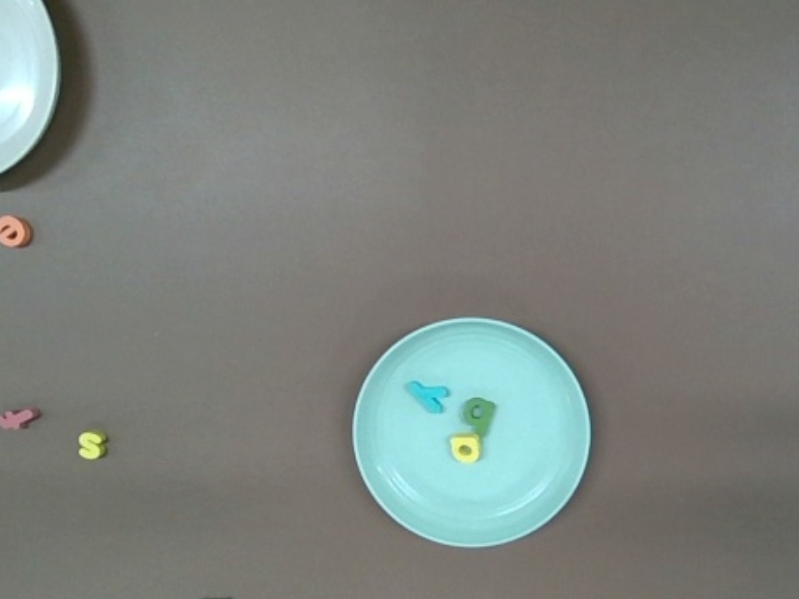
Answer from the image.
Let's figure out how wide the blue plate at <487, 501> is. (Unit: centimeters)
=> About 19.8 cm across.
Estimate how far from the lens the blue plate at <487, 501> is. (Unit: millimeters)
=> Its depth is about 596 mm.
